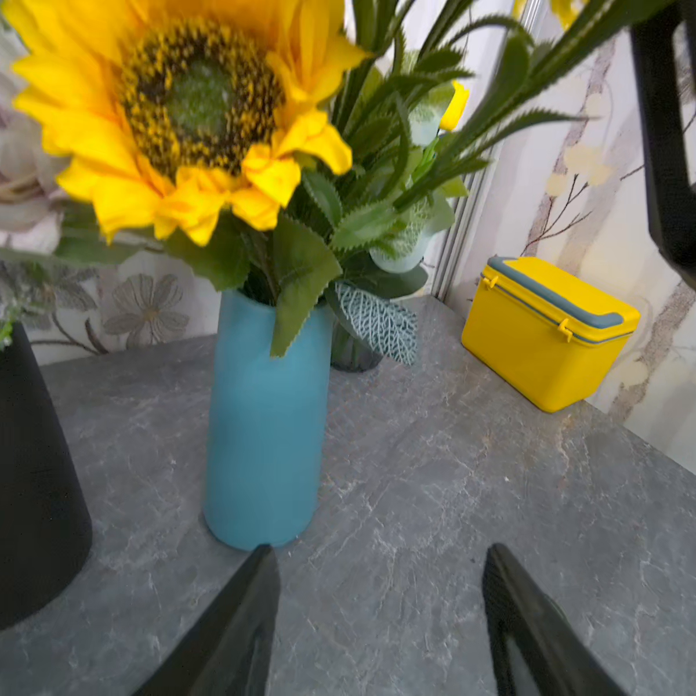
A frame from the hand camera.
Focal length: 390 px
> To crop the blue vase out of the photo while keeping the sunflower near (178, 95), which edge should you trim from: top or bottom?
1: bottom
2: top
1
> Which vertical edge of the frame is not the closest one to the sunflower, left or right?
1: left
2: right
2
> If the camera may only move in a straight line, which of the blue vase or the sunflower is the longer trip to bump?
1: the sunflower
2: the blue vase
2
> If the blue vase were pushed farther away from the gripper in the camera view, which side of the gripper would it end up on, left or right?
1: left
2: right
1
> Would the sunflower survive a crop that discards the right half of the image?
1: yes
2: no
1
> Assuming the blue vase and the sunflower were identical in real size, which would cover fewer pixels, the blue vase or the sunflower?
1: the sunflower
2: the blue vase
2
